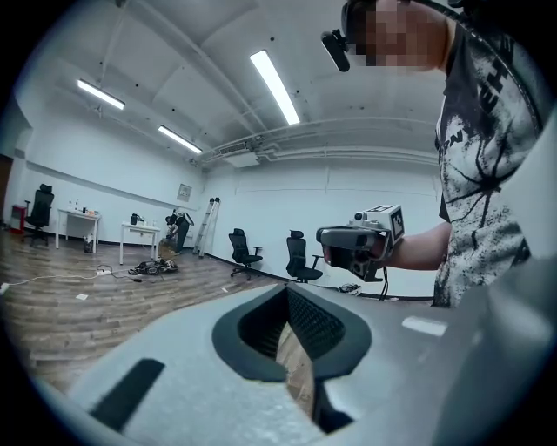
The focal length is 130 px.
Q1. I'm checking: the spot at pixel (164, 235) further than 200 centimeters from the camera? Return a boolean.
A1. True

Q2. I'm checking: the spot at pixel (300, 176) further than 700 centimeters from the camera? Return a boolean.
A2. False

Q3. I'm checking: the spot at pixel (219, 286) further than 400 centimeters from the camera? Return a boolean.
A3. False

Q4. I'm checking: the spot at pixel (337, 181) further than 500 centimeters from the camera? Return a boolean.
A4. False

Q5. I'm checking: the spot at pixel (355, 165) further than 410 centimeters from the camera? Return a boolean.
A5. False

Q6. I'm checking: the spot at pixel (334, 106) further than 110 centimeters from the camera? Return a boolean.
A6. True

